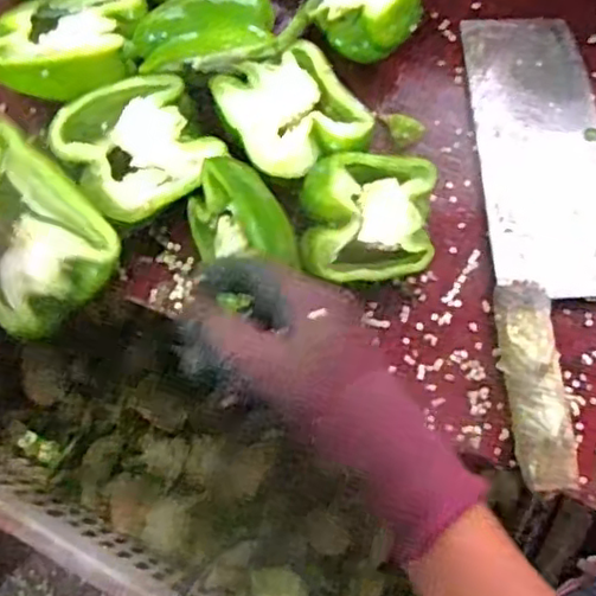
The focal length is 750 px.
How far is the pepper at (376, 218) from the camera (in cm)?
46.9
